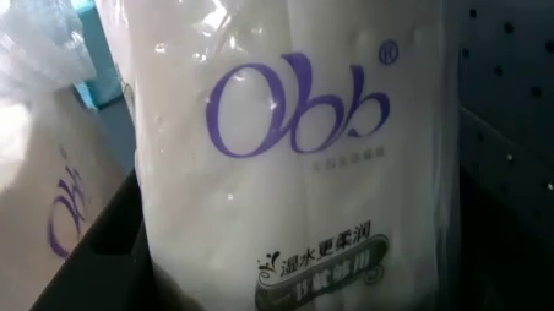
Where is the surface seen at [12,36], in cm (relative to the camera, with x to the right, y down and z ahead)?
(-10.7, -4.8, 15.6)

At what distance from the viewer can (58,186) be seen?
0.14 metres

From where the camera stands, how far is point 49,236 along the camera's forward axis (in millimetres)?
130

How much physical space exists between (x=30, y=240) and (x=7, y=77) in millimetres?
63

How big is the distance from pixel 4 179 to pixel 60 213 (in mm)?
26

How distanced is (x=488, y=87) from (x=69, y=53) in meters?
0.23

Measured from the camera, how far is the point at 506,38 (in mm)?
234

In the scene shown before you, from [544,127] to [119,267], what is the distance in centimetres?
23.2

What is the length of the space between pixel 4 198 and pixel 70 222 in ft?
0.10

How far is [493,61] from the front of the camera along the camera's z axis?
24.7cm

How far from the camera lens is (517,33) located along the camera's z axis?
227 mm

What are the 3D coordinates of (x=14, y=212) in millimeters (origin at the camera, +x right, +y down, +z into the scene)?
(-78, 17, 116)

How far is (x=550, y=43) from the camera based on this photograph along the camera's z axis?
8.45 inches

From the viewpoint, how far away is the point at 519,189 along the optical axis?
0.26 metres

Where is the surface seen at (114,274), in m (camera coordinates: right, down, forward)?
(-0.033, 0.024, 0.080)

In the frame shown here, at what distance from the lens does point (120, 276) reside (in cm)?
7.9

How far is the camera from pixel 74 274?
79mm
